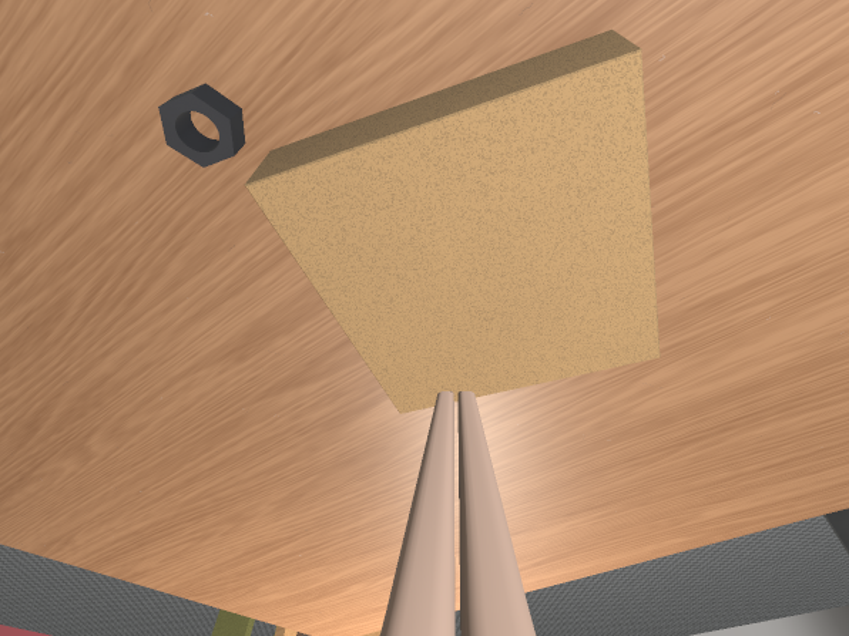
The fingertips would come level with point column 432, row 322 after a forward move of 4.7 inches.
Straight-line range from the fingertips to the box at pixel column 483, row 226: 4.9 inches.
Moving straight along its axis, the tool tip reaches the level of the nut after 6.1 inches.
